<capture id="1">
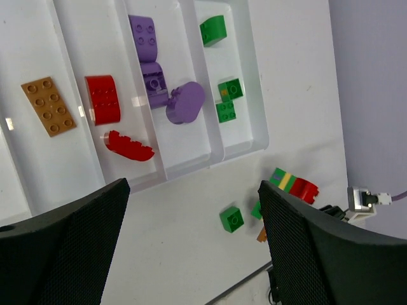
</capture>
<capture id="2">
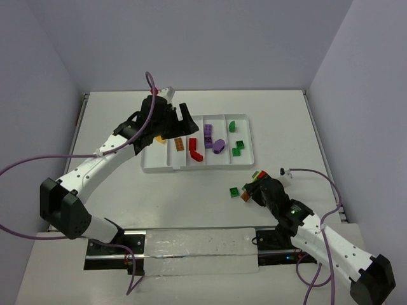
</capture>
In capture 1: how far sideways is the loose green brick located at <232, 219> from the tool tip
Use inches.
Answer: 2.2 inches right
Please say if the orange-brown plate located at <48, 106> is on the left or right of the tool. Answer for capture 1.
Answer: Left
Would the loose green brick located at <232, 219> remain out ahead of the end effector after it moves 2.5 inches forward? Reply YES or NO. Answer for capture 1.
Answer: YES
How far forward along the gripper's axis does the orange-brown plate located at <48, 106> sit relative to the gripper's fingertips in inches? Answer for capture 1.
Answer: About 5.5 inches
